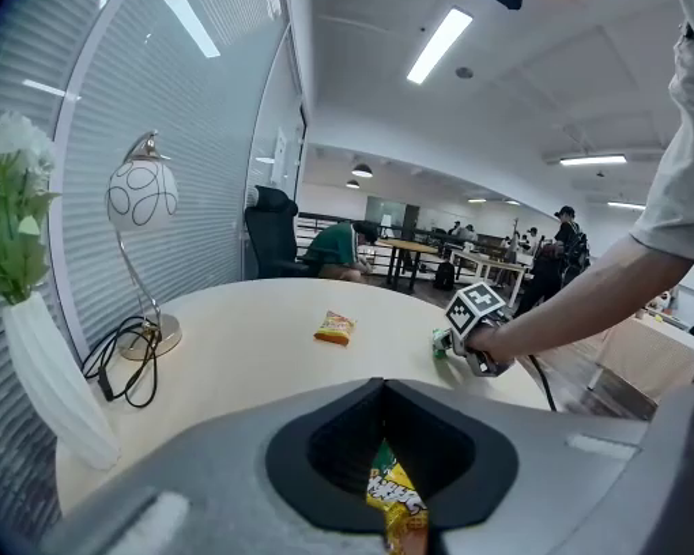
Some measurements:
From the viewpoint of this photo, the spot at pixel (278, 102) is 1.36 meters away.
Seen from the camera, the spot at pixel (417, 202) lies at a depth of 3.96 meters.
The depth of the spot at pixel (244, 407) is 0.27 meters.
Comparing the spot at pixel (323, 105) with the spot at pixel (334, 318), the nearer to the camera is the spot at pixel (334, 318).
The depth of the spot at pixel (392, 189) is 3.91 meters.
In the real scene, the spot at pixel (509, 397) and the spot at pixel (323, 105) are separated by 3.92 meters, point to point.
